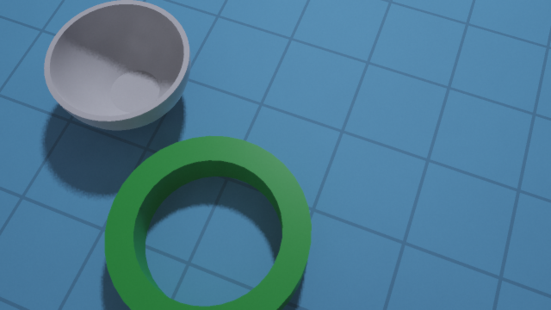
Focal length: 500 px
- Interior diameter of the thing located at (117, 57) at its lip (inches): 2.9 in
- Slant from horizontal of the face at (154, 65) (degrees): 37°
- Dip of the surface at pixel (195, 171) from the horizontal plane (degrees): 90°
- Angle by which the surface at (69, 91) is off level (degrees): 65°
